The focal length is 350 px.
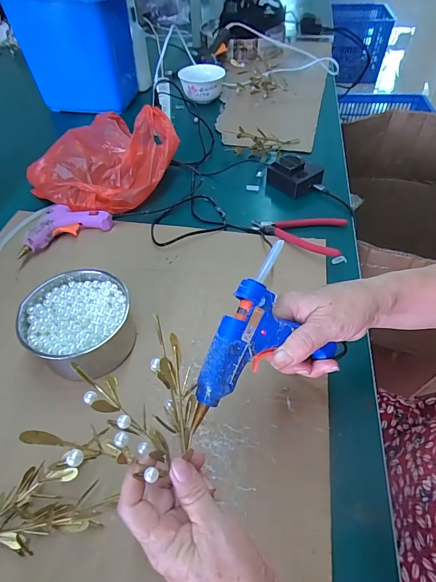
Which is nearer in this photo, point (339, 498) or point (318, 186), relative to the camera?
point (339, 498)

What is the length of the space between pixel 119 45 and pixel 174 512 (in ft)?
3.309

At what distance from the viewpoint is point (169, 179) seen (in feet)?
2.179

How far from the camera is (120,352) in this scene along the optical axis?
0.421 metres

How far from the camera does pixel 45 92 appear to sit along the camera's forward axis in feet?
2.955

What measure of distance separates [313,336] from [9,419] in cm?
33.0

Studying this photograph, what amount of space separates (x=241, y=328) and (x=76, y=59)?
907 mm

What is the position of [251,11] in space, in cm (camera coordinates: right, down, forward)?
(11.6, -97.3, 121.5)

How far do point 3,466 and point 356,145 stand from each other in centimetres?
97.7

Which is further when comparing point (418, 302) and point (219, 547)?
point (418, 302)

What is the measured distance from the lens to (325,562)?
0.290 m

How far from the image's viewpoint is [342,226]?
563 millimetres

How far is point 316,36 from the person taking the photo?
1177mm

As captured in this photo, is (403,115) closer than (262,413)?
No

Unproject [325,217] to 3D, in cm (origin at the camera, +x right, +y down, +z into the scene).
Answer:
(18.0, -12.2, 58.1)

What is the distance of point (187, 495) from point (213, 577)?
1.95 inches

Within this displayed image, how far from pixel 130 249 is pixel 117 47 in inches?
25.23

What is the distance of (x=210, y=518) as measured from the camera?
240 millimetres

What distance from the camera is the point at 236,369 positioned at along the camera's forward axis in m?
0.266

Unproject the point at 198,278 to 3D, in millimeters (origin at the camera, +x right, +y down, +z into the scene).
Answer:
(-28, -18, 494)

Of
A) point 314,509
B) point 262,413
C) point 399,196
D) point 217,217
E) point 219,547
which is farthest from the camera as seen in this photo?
point 399,196

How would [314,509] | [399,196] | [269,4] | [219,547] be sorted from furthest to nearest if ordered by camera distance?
[269,4] > [399,196] > [314,509] > [219,547]

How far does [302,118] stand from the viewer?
3.004 feet
